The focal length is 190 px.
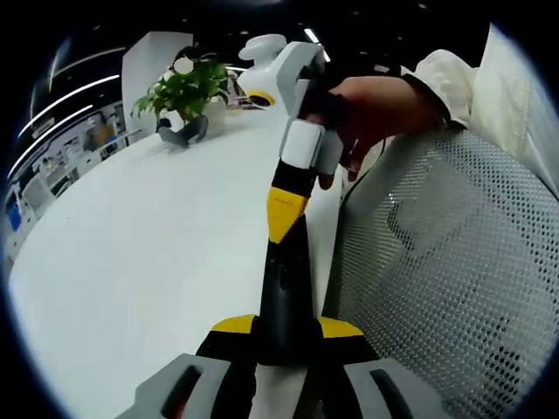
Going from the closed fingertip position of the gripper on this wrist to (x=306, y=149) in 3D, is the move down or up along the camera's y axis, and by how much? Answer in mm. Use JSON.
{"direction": "up", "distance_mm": 96}

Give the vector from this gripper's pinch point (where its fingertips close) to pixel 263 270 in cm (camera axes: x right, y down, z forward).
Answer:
(-2.0, -1.0, 3.3)

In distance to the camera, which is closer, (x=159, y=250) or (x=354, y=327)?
(x=354, y=327)

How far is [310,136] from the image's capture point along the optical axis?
0.102m

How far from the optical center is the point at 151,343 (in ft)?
0.297

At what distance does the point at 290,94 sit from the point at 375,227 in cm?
14.4

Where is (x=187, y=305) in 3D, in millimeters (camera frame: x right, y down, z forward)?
(-83, 66, 124)

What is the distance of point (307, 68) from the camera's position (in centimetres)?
9.9

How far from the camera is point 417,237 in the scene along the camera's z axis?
11.9 centimetres

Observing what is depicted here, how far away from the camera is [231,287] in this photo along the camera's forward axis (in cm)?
14.2

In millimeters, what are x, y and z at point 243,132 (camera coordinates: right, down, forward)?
(-157, -318, 566)

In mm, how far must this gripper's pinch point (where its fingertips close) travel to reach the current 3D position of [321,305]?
28

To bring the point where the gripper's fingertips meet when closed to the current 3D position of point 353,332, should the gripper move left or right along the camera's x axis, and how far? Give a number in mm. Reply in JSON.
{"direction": "right", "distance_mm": 36}

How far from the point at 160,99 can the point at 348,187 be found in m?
0.645

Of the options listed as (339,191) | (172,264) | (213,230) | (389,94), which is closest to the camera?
(389,94)

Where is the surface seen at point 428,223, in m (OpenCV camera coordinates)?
(0.107, -0.001, 0.112)

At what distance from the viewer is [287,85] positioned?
11.4 cm

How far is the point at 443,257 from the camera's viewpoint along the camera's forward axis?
0.296 feet

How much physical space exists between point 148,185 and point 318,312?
1.201ft

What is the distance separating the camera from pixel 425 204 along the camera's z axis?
119mm

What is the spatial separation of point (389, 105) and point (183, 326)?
0.803 ft

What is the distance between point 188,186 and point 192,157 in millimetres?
161

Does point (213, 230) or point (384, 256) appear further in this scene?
point (213, 230)

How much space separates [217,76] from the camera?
436 mm

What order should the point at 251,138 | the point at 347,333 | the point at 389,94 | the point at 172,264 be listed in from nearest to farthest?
the point at 347,333 → the point at 389,94 → the point at 172,264 → the point at 251,138

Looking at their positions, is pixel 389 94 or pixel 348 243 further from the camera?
pixel 348 243

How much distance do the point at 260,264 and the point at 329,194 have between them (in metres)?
0.149
